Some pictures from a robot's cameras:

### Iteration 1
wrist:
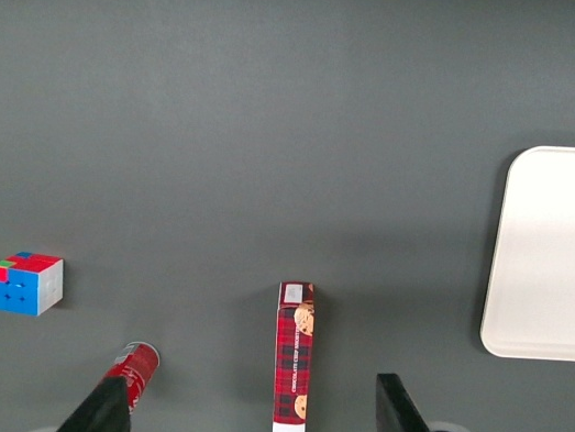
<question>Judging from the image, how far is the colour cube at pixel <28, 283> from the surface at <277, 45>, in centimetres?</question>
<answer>39.4 centimetres</answer>
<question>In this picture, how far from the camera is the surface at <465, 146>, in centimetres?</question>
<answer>50.1 centimetres</answer>

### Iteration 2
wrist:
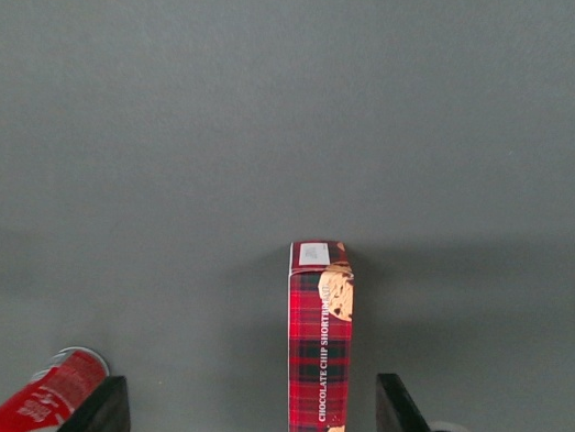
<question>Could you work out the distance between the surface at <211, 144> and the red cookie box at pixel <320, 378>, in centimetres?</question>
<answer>18.6 centimetres</answer>
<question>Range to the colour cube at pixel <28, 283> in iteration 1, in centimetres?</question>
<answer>48.4 centimetres</answer>

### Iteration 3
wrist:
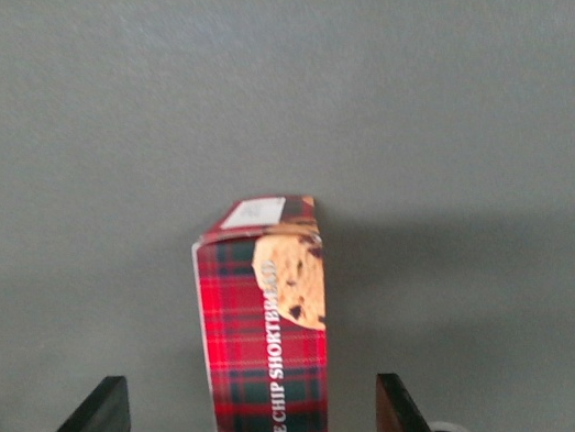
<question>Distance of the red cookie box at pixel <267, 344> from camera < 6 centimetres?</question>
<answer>no</answer>

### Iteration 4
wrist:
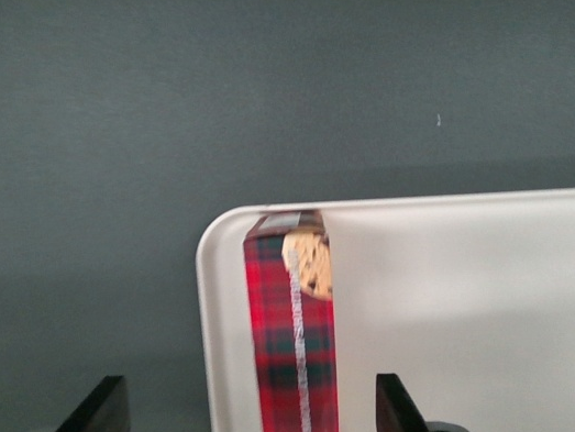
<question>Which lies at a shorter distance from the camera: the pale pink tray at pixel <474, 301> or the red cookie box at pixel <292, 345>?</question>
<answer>the red cookie box</answer>
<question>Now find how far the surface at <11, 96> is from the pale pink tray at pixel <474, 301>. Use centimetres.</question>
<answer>30.6 centimetres</answer>
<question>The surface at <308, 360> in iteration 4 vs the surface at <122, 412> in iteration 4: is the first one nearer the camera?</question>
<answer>no</answer>
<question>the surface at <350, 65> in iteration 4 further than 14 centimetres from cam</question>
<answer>yes</answer>
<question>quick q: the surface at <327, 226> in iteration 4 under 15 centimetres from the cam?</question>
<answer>no</answer>
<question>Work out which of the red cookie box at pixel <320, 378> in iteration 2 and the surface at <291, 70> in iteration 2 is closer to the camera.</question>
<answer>the red cookie box at pixel <320, 378> in iteration 2</answer>
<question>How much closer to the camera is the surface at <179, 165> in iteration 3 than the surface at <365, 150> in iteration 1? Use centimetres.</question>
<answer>29.8 centimetres</answer>
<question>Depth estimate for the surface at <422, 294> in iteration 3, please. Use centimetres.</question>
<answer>21.6 centimetres</answer>
